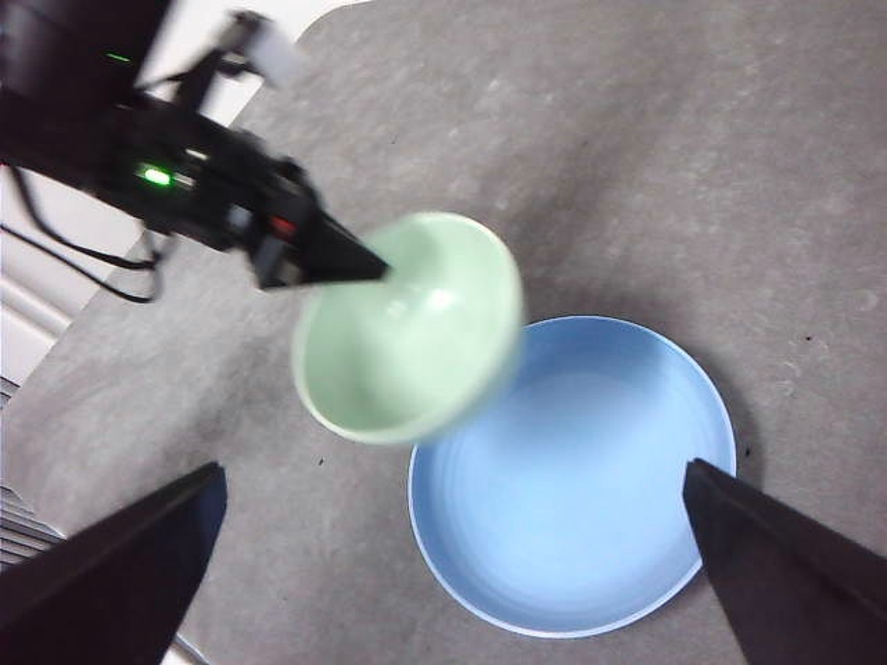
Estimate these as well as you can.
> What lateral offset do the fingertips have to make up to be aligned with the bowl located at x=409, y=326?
Looks like 30 millimeters to the left.
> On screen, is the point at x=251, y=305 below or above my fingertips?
In the picture, the point at x=251, y=305 is above the fingertips.
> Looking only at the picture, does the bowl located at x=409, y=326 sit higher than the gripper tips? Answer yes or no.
Yes.
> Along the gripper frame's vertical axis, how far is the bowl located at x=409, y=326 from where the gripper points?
Move the gripper 72 millimeters down.
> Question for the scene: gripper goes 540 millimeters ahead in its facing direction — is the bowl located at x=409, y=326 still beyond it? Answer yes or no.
no
